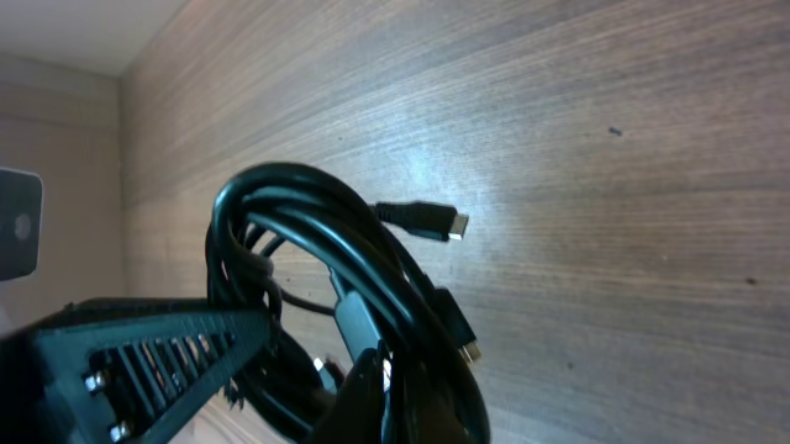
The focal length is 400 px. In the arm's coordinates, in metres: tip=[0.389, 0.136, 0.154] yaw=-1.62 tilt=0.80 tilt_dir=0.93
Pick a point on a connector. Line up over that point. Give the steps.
Connector: pixel (432, 221)
Going straight down, the gripper lands at: (588, 282)
Gap right in the image ≈ -0.034 m
Gap up in the image ≈ 0.034 m
Image right, in the arm's axes = (cos(yaw), sin(yaw)) = (cos(-1.62), sin(-1.62)) = (-0.049, -0.999)
Image up, in the arm's axes = (-sin(yaw), cos(yaw)) = (0.999, -0.049)
Move = gap right × image right + gap up × image up = -0.034 × (-0.049, -0.999) + 0.034 × (0.999, -0.049) = (0.036, 0.032) m
Target = tip + move = (0.389, 0.136) + (0.036, 0.032) = (0.425, 0.168) m
Length of the move = √(0.036² + 0.032²) = 0.048 m
Lined up already (within 0.02 m)? 0.048 ≥ 0.02, so no
